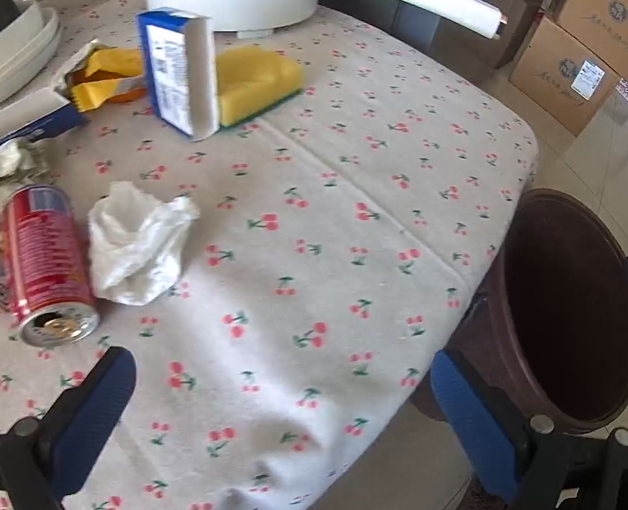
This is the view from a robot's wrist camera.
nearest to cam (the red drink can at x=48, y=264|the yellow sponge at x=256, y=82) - The red drink can
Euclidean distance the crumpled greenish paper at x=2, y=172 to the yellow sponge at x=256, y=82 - 202 mm
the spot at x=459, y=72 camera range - 664 mm
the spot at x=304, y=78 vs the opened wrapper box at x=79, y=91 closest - The opened wrapper box at x=79, y=91
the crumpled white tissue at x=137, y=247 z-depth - 170 mm
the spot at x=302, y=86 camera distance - 295 mm
